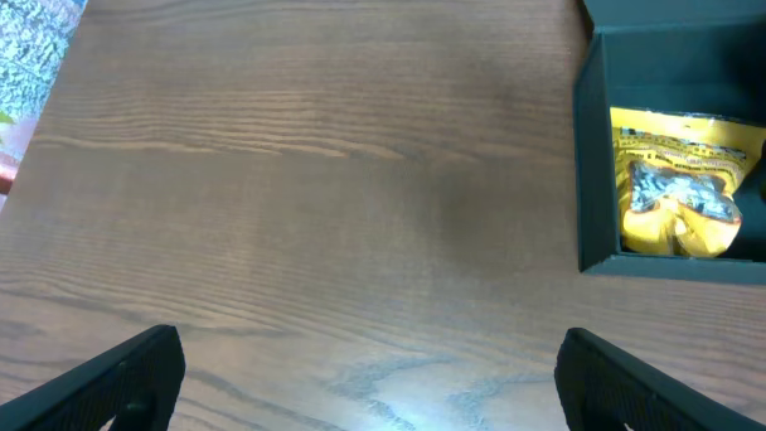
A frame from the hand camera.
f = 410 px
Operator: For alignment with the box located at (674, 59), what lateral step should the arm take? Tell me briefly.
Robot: Roughly 25.8 cm right.
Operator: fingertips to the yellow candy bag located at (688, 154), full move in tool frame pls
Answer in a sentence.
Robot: Go 25.0 cm right, 3.1 cm down and 22.9 cm forward.
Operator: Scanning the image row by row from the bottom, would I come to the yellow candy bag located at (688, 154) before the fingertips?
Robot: No.
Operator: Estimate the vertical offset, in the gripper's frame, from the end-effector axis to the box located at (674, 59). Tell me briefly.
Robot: Approximately 3.2 cm up.
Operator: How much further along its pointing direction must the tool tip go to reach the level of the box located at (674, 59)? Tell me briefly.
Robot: Close to 28.7 cm.
